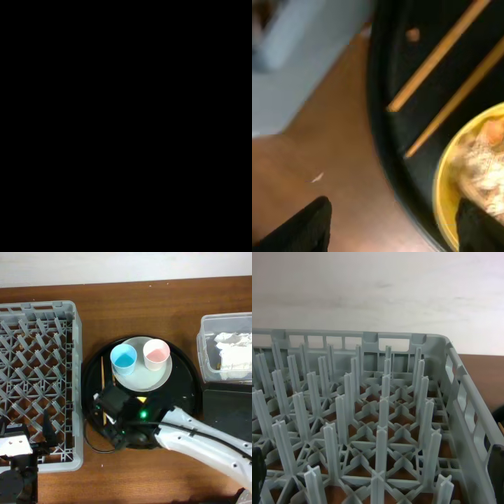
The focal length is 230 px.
<question>Given the gripper's current pointing direction, how far ahead of the fingertips is the chopsticks near (440, 52) in inches? Reply in plain English.</question>
<answer>4.5 inches ahead.</answer>
<question>how far left right up down to get on the chopsticks near (440, 52)
Use inches. Reply in plain English.</question>
<answer>Needs 1.5 inches right and 1.9 inches up to point at the chopsticks near (440, 52).</answer>
